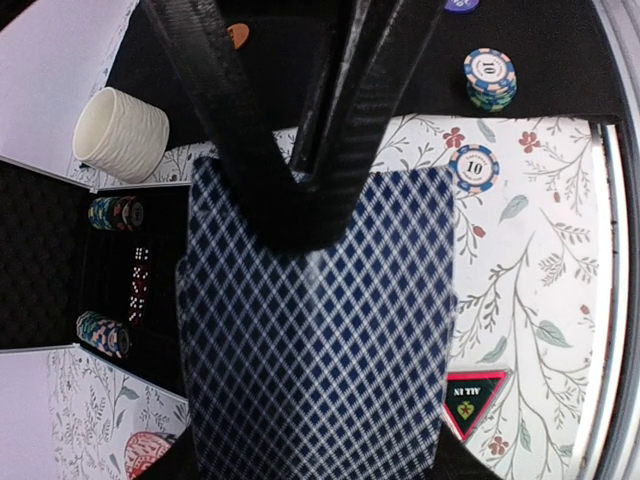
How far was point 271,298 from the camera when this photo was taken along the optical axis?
0.061 m

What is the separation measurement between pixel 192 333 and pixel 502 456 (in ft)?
0.859

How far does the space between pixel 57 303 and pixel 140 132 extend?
231mm

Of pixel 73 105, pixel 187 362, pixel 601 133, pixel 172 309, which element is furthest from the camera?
pixel 73 105

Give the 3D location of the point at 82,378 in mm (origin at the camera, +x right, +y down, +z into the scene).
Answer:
(-337, 205, 379)

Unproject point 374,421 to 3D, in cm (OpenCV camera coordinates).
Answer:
(1.2, 3.8, 6.2)

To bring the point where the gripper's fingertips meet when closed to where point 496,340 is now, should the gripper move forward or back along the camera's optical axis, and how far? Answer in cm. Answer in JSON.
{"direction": "forward", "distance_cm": 12.3}

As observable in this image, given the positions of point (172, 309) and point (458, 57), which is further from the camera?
point (172, 309)

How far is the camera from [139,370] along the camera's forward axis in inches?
11.78

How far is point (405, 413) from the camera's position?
0.061 metres

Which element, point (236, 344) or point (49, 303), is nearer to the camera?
point (236, 344)

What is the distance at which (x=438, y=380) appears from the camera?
61mm

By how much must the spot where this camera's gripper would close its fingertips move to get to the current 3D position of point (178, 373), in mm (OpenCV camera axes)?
(-128, 75, 184)

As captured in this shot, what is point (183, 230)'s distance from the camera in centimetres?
31.8

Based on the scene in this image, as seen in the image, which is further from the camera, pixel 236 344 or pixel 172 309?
pixel 172 309

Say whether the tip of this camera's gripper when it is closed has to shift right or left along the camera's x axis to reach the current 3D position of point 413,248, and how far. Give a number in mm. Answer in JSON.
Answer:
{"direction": "right", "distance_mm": 18}

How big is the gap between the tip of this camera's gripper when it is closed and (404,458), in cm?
3.9

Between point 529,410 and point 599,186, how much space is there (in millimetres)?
180

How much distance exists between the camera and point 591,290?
0.194 meters

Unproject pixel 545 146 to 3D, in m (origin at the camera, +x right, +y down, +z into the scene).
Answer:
(0.180, -0.071, 0.222)

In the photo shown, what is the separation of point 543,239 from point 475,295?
6.8cm

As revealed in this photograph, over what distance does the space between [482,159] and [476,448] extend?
22.4 centimetres

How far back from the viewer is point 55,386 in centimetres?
41.0

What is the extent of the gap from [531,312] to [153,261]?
0.351m

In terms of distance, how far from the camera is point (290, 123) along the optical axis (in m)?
0.304

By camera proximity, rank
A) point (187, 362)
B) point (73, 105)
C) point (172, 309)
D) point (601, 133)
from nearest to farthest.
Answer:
point (187, 362), point (601, 133), point (172, 309), point (73, 105)

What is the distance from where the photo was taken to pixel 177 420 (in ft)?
1.005
